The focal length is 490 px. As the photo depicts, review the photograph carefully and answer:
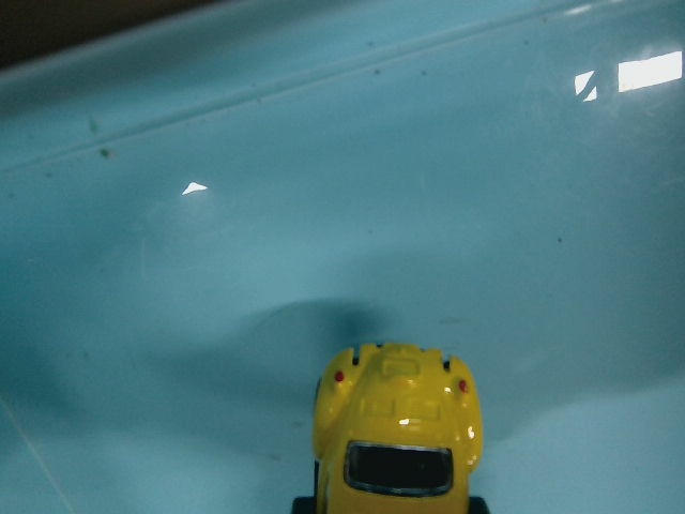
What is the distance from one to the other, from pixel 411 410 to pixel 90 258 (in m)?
0.114

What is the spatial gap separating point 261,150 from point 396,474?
0.097 metres

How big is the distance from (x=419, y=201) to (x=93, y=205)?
10.3 cm

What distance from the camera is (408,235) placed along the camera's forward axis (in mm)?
158

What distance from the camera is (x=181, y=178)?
15.3 centimetres

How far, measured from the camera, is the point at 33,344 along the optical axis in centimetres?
17.3

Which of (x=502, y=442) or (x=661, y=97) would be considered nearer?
(x=661, y=97)

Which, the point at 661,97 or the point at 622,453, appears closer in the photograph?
the point at 661,97

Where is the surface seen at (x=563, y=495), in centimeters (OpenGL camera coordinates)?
(8.8, -9.6, -19.7)

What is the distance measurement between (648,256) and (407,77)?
9.7cm

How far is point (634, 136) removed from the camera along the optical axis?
14.6cm

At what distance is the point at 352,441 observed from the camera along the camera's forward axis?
0.120 metres

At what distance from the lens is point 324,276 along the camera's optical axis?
0.163m

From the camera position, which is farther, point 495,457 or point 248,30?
point 495,457

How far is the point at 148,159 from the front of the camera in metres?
0.152

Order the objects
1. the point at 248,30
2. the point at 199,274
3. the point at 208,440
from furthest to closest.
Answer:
the point at 208,440, the point at 199,274, the point at 248,30

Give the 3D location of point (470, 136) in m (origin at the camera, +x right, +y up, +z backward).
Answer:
(0.038, 0.035, -0.147)

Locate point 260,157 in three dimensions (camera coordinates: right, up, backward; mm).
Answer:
(-25, 30, -151)

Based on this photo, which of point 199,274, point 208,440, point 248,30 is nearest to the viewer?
point 248,30

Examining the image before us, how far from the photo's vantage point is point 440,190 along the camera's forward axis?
153mm

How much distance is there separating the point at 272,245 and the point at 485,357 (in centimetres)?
8.4

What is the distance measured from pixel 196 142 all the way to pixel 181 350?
72mm

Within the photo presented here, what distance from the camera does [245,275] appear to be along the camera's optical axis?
163 millimetres
